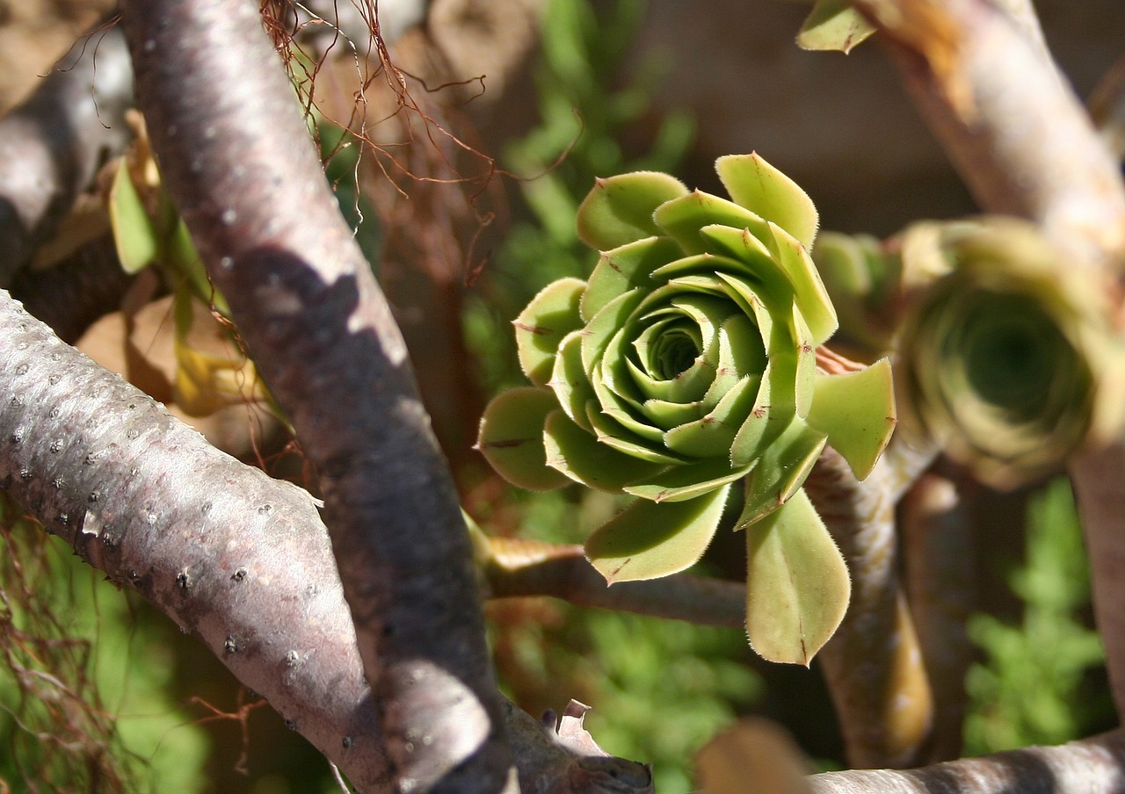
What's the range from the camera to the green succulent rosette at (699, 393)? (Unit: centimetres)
29.1 centimetres.

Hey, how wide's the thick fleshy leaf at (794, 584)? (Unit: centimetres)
2.4 centimetres.

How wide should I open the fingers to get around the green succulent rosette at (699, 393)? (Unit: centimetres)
9.4 centimetres.

